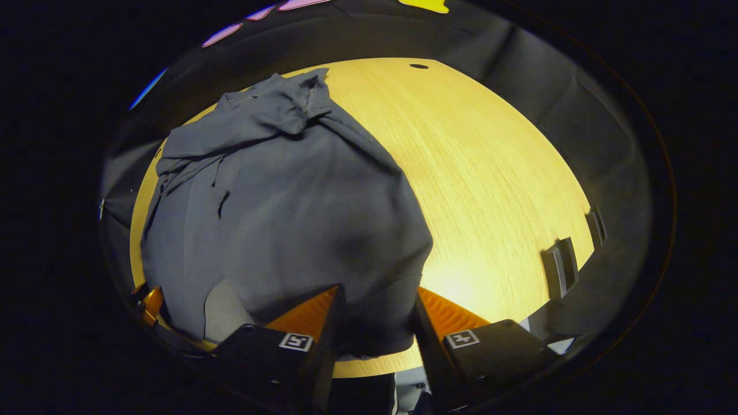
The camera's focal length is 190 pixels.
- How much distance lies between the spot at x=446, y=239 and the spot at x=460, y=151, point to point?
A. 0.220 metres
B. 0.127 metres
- B. 0.127 metres
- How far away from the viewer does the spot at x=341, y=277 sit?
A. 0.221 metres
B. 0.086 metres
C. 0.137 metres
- C. 0.137 metres
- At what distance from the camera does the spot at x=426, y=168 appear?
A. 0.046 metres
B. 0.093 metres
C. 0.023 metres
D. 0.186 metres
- D. 0.186 metres
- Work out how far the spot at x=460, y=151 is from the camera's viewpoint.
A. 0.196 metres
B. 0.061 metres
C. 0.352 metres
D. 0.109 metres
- A. 0.196 metres
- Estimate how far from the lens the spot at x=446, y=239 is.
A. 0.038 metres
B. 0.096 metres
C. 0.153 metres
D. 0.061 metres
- C. 0.153 metres
